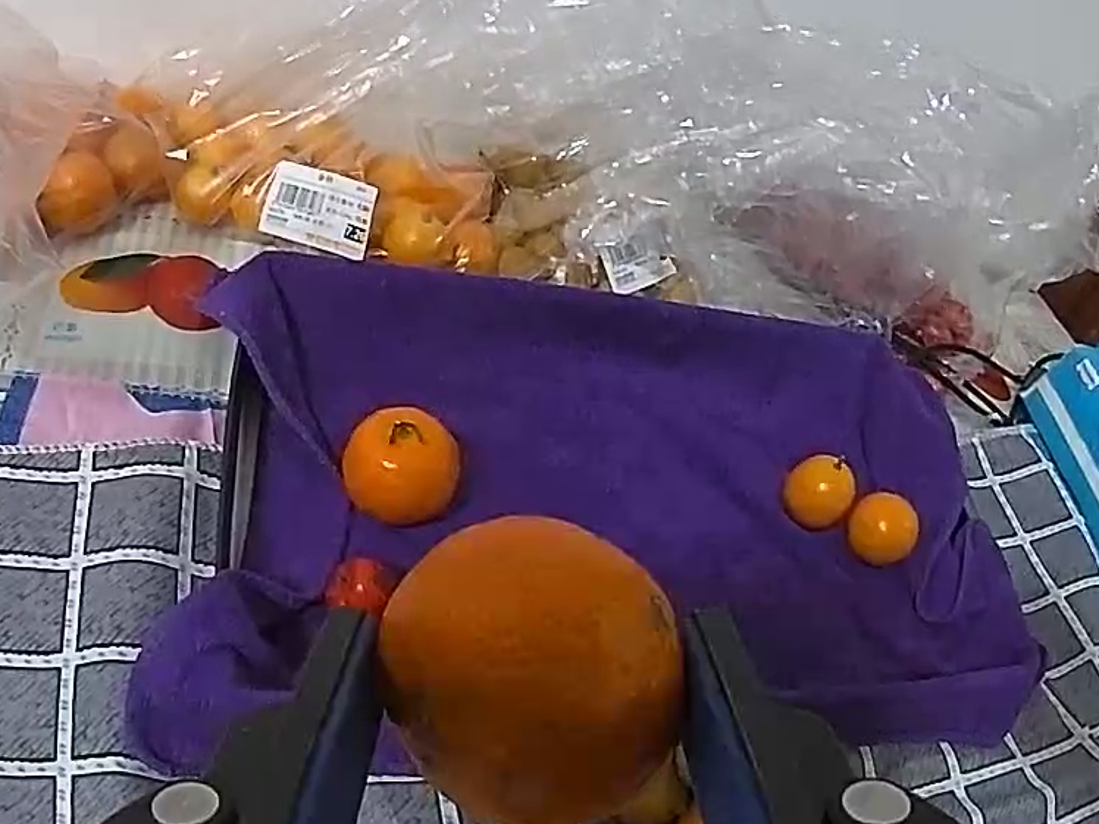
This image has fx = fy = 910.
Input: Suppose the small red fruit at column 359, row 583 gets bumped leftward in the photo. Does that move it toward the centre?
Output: No
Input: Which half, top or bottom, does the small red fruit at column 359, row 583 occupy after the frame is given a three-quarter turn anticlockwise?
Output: Top
